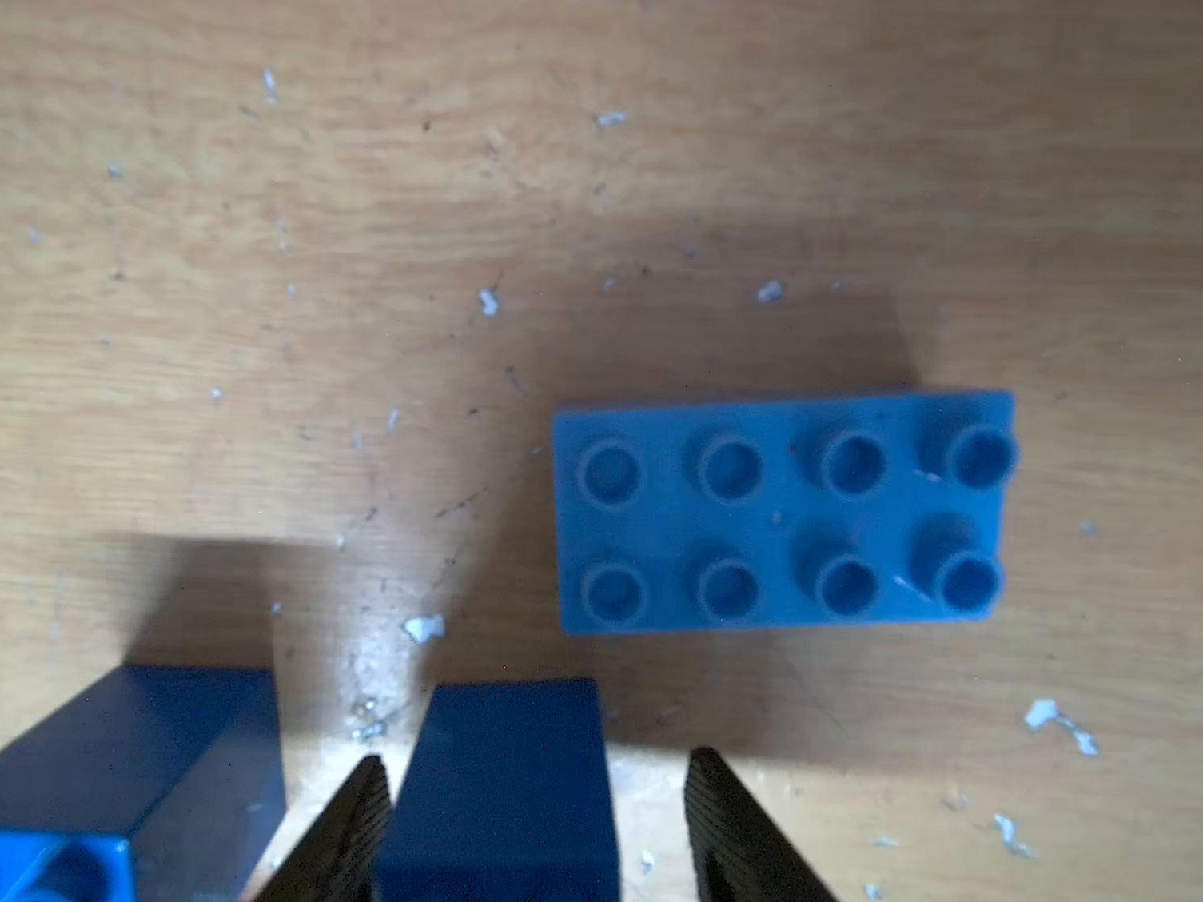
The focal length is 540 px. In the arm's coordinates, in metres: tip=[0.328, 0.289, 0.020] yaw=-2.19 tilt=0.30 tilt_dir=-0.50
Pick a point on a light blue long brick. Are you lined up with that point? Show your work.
Light blue long brick: at (781, 511)
Spot straight below the gripper: (527, 782)
Gap right in the image: about 0.035 m
Gap up in the image: about 0.049 m
Image right, in the arm's axes = (cos(yaw), sin(yaw)) = (cos(-2.19), sin(-2.19)) = (-0.580, -0.814)
Image up, in the arm's axes = (-sin(yaw), cos(yaw)) = (0.814, -0.580)
Move = gap right * image right + gap up * image up = 0.035 * (-0.580, -0.814) + 0.049 * (0.814, -0.580) = (0.020, -0.057) m
New position = tip + move = (0.328, 0.289) + (0.020, -0.057) = (0.348, 0.232) m
Distance to move = sqrt(0.020^2 + (-0.057)^2) = 0.060 m
Lined up (within 0.02 m)? 0.060 >= 0.02, so no
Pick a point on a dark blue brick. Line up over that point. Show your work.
Dark blue brick: at (503, 815)
Spot straight below the gripper: (527, 782)
Gap right in the image: about -0.002 m
Gap up in the image: about 0.012 m (as if seen from straight overhead; perspective puts the point's pixel below the landing spot)
Image right, in the arm's axes = (cos(yaw), sin(yaw)) = (cos(-2.19), sin(-2.19)) = (-0.580, -0.814)
Image up, in the arm's axes = (-sin(yaw), cos(yaw)) = (0.814, -0.580)
Move = gap right * image right + gap up * image up = -0.002 * (-0.580, -0.814) + 0.012 * (0.814, -0.580) = (0.011, -0.005) m
New position = tip + move = (0.328, 0.289) + (0.011, -0.005) = (0.339, 0.284) m
Distance to move = sqrt(0.011^2 + (-0.005)^2) = 0.012 m
Already lined up (within 0.02 m)? 0.012 < 0.02, so yes
